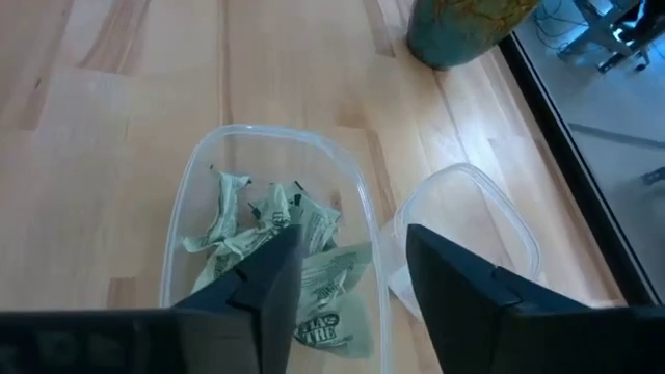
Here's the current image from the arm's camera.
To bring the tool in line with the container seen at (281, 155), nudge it left.
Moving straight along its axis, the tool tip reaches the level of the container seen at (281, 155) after 13 centimeters.
